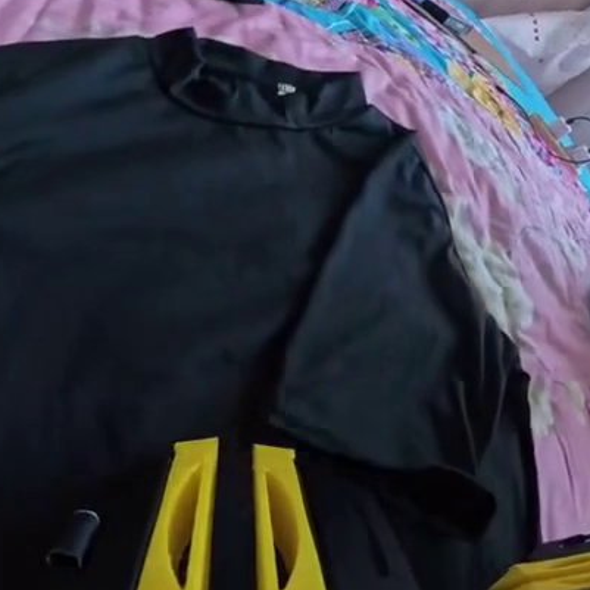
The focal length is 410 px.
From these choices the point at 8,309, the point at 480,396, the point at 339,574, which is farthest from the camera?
the point at 480,396

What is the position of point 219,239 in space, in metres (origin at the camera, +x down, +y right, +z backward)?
(-0.037, -0.047, -0.271)

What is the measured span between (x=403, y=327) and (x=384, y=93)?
0.360 m

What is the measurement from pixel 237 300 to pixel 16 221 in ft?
0.450

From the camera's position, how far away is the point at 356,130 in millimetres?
412

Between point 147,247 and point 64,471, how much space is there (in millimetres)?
137

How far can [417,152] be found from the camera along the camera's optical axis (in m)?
0.430

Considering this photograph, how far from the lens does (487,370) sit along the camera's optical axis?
1.095ft

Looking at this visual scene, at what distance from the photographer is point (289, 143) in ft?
1.188

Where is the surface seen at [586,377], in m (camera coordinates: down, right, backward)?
(0.083, 0.417, -0.510)

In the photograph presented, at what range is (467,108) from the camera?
29.13 inches

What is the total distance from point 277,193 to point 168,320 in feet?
0.475

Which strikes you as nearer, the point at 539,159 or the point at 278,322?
the point at 278,322

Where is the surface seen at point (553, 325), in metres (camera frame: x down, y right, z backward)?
(0.018, 0.346, -0.508)

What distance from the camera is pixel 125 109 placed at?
0.942 ft

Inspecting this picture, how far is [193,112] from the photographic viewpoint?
32.3 centimetres

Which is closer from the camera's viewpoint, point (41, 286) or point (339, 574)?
point (339, 574)

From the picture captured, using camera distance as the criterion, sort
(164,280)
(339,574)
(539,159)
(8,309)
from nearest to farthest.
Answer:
(339,574) → (8,309) → (164,280) → (539,159)

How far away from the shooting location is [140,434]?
0.184 meters

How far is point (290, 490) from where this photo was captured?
0.092m

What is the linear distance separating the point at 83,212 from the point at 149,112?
0.376ft

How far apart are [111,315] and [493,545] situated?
32.8 cm

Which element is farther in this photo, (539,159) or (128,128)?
(539,159)
